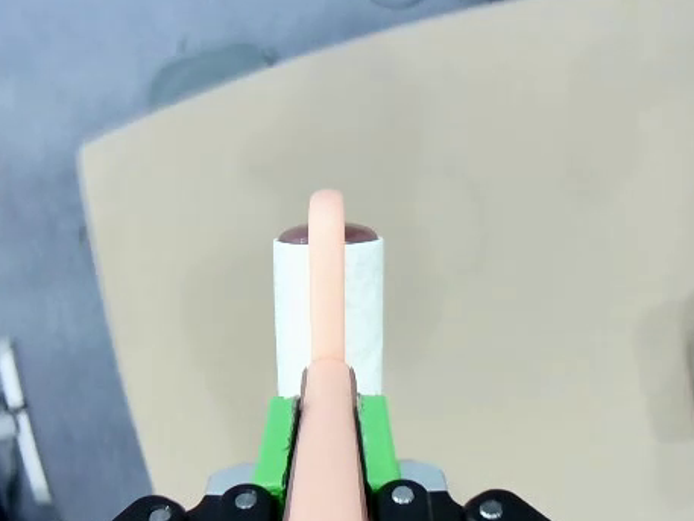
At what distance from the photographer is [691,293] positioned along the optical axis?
0.452m

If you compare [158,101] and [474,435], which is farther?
[158,101]

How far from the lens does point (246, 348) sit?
489mm

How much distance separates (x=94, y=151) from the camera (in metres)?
0.530

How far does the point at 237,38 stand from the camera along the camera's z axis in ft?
4.885

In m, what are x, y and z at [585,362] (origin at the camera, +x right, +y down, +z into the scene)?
(0.214, 0.089, 0.457)

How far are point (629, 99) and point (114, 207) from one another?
0.520m

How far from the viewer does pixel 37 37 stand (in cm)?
158.8

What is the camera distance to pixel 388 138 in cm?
49.7

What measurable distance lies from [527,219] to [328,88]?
0.220 metres

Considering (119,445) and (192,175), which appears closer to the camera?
(192,175)

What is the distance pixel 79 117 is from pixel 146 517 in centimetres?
170.1

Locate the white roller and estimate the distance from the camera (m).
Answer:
[363,318], 0.194 m

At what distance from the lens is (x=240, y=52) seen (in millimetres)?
1482

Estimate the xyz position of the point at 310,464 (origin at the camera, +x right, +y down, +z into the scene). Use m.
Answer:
(-0.008, 0.045, 0.117)

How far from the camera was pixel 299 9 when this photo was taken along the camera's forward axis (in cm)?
147.4

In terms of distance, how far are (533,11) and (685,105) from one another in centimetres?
18.1

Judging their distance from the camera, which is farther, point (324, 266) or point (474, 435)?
point (474, 435)
